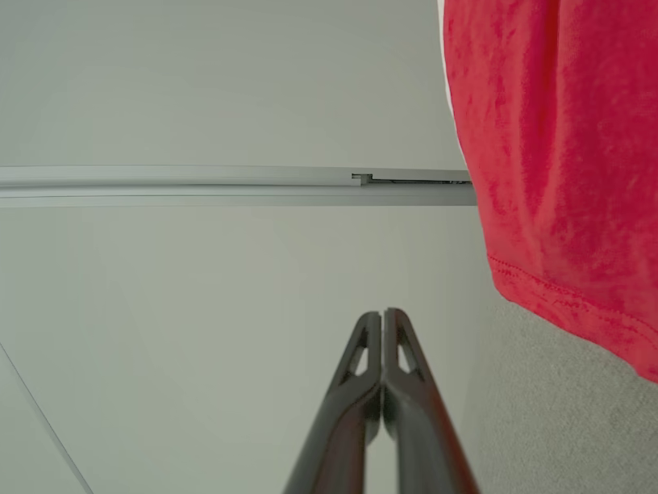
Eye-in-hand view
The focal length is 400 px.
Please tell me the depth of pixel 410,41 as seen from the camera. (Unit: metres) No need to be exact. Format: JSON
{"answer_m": 0.60}
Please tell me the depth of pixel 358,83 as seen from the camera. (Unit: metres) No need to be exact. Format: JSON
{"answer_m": 0.61}
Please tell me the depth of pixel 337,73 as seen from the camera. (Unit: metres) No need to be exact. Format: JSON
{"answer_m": 0.61}
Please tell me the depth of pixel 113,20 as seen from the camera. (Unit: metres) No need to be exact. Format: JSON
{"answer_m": 0.61}
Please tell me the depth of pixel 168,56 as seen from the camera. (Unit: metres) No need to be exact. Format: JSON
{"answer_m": 0.62}
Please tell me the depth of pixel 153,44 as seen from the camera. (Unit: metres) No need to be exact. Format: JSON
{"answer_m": 0.62}
